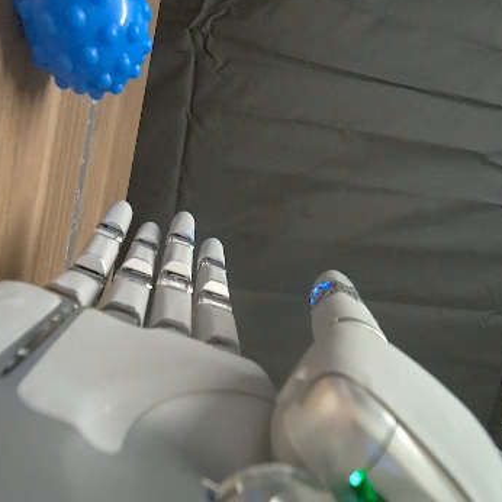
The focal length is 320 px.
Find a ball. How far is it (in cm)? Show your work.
Location: (86, 32)
Edge pixels: (28, 40), (151, 40)
Span in the image = 151 - 28 = 123 px
Actual span ≈ 5.6 cm
Distance from the camera = focal length × actual span / span in the image = 320 × 5.6 / 123 = 14.6 cm
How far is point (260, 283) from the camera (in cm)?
60.4
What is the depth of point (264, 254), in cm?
59.7
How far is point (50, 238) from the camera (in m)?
0.245
